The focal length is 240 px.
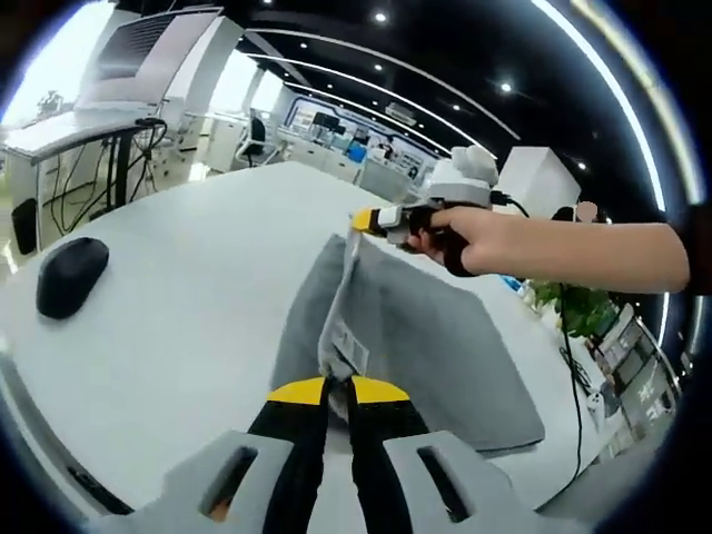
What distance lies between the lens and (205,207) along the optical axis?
12.43 inches

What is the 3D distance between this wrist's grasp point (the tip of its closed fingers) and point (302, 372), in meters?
0.063

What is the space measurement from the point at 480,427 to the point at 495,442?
3.1cm

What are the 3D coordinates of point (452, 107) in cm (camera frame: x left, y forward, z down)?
(-209.5, 355.7, -328.0)

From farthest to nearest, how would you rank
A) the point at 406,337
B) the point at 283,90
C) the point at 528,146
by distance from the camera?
the point at 283,90 → the point at 528,146 → the point at 406,337

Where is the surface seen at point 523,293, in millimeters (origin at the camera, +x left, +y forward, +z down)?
(-784, 838, 101)

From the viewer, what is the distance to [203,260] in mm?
223

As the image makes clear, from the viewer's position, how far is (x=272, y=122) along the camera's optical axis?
2225 millimetres

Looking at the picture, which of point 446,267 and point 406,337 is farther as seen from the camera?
point 406,337

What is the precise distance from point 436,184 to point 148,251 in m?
0.323

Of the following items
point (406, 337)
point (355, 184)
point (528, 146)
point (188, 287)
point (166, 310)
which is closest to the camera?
point (166, 310)

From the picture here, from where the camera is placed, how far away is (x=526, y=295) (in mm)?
815

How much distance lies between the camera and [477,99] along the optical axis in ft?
8.844

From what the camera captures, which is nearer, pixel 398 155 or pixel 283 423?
pixel 283 423

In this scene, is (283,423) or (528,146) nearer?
(283,423)

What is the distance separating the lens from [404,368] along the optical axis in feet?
0.722

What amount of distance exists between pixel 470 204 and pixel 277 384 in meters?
0.241

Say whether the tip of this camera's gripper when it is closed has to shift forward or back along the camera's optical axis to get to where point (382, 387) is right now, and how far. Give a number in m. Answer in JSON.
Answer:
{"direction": "back", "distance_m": 0.029}

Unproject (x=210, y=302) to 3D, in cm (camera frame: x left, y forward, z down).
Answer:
(12.4, 18.6, 2.8)

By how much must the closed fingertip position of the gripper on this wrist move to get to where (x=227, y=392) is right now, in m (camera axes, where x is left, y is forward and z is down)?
(0.079, 0.006, 0.032)

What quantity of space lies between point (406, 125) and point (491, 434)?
6.607 metres

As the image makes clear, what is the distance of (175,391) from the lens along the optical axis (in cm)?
10.8

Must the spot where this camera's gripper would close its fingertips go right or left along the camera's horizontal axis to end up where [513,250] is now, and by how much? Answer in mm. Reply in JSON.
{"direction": "right", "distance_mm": 136}

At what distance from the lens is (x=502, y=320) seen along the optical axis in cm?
47.7

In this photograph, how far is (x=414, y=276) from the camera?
1.440ft

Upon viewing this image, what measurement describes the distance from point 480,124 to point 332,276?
16.846ft

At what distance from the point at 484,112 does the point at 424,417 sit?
4592 millimetres
